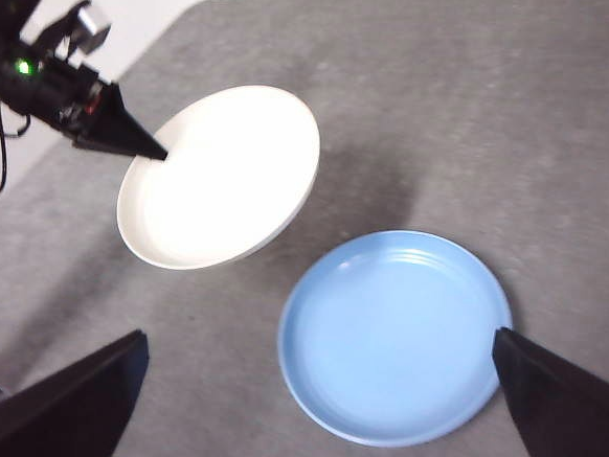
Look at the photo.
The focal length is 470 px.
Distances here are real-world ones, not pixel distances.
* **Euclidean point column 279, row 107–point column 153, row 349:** 28.3 centimeters
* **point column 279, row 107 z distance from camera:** 43.7 centimeters
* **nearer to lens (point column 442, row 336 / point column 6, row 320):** point column 442, row 336
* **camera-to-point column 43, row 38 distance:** 40.1 centimeters
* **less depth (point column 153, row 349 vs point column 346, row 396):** point column 346, row 396
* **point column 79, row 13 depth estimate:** 40.6 centimeters
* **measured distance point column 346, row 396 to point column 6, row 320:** 45.4 centimeters
